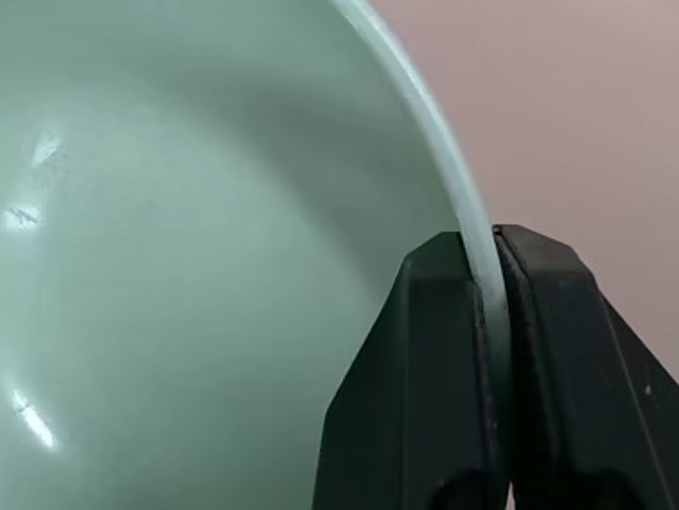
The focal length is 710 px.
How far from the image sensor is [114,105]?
12.6 centimetres

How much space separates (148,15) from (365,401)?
0.073m

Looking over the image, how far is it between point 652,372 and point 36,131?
0.371 feet

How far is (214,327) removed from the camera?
0.128 meters

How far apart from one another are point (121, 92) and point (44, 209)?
2.9cm

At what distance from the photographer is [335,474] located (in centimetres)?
6.4

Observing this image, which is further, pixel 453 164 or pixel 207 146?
pixel 207 146

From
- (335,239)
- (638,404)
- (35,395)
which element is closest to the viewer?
(638,404)

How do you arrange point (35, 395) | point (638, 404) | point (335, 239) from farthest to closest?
point (35, 395)
point (335, 239)
point (638, 404)

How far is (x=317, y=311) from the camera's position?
0.118 m

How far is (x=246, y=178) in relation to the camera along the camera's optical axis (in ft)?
0.389

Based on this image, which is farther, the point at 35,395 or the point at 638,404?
the point at 35,395

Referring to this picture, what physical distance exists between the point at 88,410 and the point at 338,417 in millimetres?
91

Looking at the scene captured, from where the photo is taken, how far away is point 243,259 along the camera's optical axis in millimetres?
123

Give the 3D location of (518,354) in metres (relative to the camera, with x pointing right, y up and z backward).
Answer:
(0.018, -0.010, -0.072)

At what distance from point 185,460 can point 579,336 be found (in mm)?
89

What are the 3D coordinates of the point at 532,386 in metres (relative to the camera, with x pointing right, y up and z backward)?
(0.018, -0.013, -0.067)

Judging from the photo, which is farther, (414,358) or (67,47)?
(67,47)

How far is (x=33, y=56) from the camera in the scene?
0.124 metres

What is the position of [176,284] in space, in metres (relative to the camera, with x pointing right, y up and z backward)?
(-0.028, -0.005, -0.130)

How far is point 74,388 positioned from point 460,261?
0.095 metres

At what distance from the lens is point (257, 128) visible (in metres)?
0.113

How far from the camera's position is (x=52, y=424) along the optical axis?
146 mm
